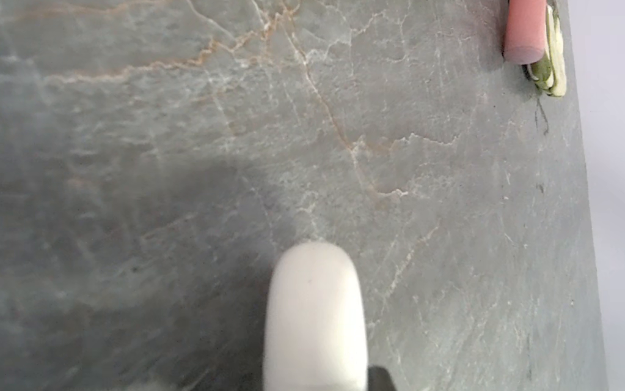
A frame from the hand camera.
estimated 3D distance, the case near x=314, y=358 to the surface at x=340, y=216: 67 millimetres
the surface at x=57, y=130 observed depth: 76 millimetres
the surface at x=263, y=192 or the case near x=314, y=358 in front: the case near x=314, y=358
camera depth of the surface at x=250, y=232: 112 millimetres
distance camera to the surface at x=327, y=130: 139 millimetres
